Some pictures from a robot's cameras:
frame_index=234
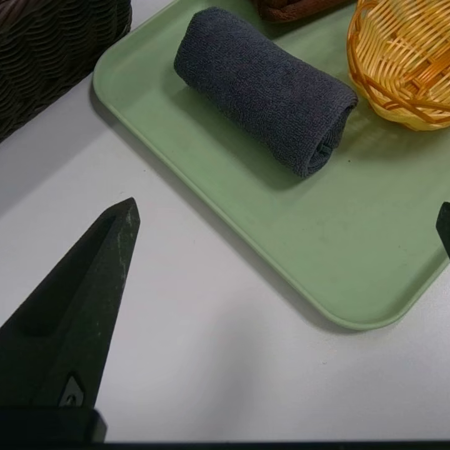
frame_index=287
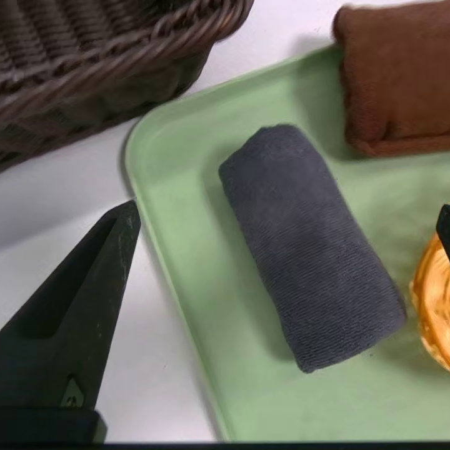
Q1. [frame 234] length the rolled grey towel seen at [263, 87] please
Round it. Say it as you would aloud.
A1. Five inches.

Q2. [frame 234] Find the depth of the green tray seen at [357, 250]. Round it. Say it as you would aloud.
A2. Ten inches.

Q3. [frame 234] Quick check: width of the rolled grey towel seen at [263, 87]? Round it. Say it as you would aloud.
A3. Two inches.

